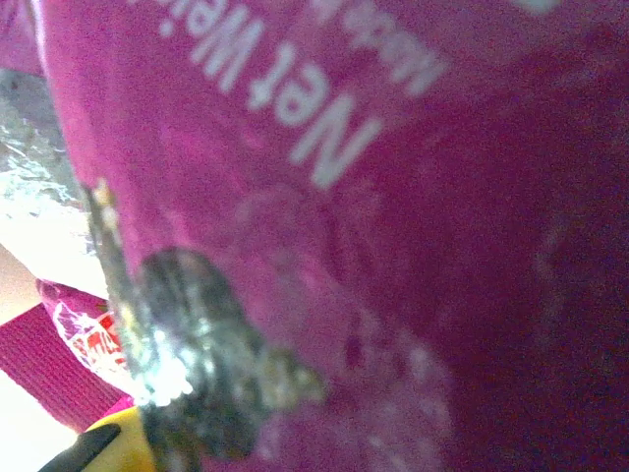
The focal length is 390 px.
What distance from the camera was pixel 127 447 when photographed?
0.190ft
